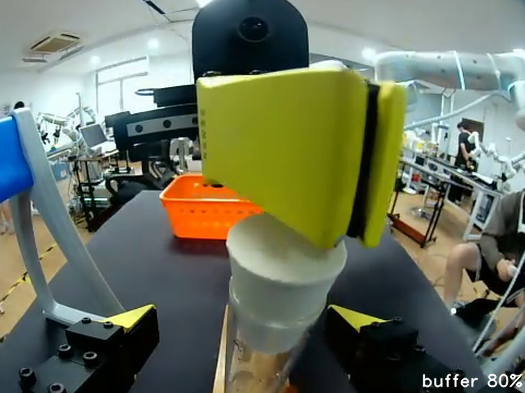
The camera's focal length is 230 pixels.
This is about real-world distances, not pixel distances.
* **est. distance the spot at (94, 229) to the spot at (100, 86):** 4940 millimetres
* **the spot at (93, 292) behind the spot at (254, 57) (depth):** 50 millimetres
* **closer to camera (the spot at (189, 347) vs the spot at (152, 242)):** the spot at (189, 347)
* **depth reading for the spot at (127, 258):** 351 millimetres
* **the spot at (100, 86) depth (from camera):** 4439 millimetres
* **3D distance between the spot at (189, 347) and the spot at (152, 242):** 249 millimetres
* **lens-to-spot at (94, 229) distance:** 1766 millimetres
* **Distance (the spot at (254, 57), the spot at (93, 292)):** 239 millimetres
